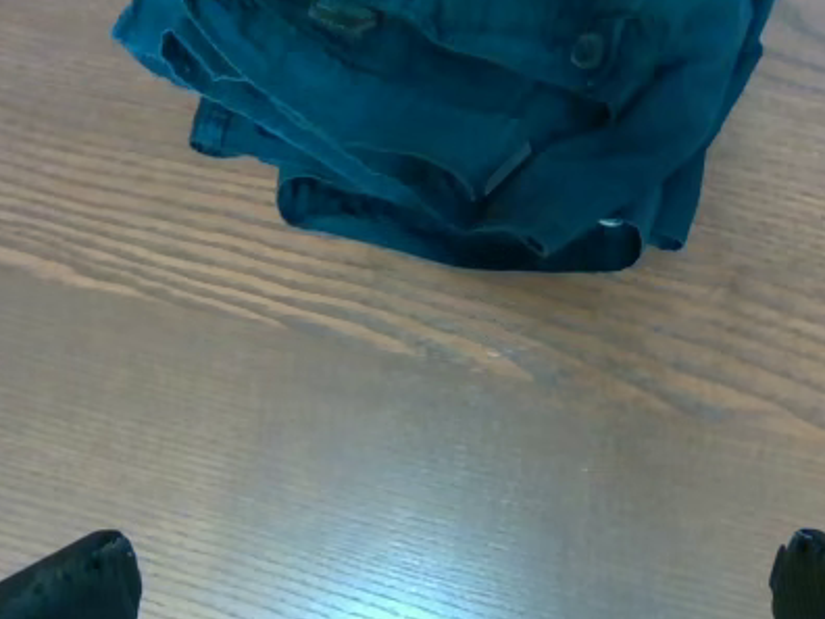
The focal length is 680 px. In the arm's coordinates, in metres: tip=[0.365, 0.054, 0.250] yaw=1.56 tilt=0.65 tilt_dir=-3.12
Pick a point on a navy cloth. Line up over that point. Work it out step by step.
Navy cloth: pixel (480, 96)
Spot straight below the gripper: (466, 488)
Offset right in the image ≈ 0.005 m
Offset up in the image ≈ 0.182 m
Image right, in the arm's axes = (cos(yaw), sin(yaw)) = (cos(1.56), sin(1.56)) = (0.011, 1.000)
Image up, in the arm's axes = (-sin(yaw), cos(yaw)) = (-1.000, 0.011)
Move = offset right × image right + offset up × image up = 0.005 × (0.011, 1.000) + 0.182 × (-1.000, 0.011) = (-0.182, 0.007) m
Target = tip + move = (0.365, 0.054) + (-0.182, 0.007) = (0.183, 0.061) m
Distance to move = √((-0.182)² + 0.007²) = 0.182 m
Lined up to begin with (within 0.02 m)? 0.182 ≥ 0.02, so no
